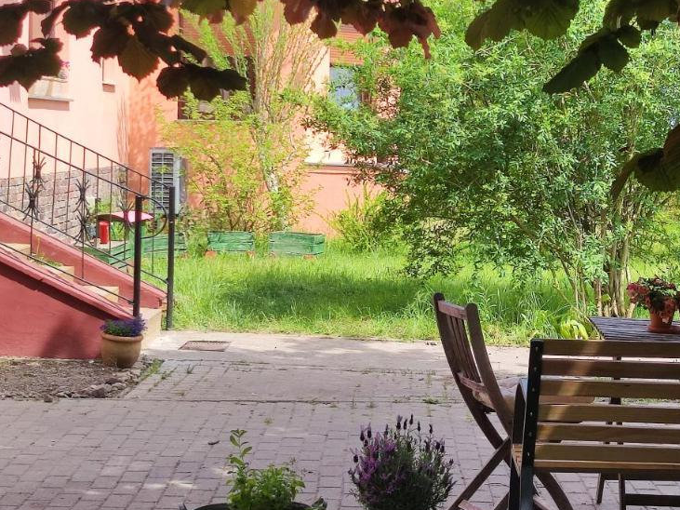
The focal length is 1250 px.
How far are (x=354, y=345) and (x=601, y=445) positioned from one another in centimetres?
676

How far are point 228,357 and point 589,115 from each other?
13.5 feet

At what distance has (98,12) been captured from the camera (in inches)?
121

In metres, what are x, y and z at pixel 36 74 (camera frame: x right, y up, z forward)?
(-0.74, 0.44, 3.11)

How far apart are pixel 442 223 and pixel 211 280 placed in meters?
3.72

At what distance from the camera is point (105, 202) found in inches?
781

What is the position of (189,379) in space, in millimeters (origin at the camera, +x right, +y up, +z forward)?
(-1182, -976, 9922)

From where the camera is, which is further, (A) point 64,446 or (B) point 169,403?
(B) point 169,403

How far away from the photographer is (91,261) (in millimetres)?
12978

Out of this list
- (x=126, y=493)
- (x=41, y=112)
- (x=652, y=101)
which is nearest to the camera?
(x=126, y=493)

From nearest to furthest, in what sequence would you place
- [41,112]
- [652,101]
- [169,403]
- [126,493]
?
[126,493]
[169,403]
[652,101]
[41,112]

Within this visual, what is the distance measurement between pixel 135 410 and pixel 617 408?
176 inches

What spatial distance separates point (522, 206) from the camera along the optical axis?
1195 cm

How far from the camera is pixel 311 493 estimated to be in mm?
6491

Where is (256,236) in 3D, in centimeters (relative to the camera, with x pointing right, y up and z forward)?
(-128, 28, 1921)

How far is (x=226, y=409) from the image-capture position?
28.9 ft

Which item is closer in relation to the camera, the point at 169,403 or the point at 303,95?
the point at 169,403

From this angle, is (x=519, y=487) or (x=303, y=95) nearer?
(x=519, y=487)

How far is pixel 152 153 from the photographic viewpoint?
23487 millimetres

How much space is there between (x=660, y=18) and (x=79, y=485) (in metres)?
4.56

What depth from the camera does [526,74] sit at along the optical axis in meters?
11.5

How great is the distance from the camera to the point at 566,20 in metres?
2.95

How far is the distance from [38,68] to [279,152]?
676 inches
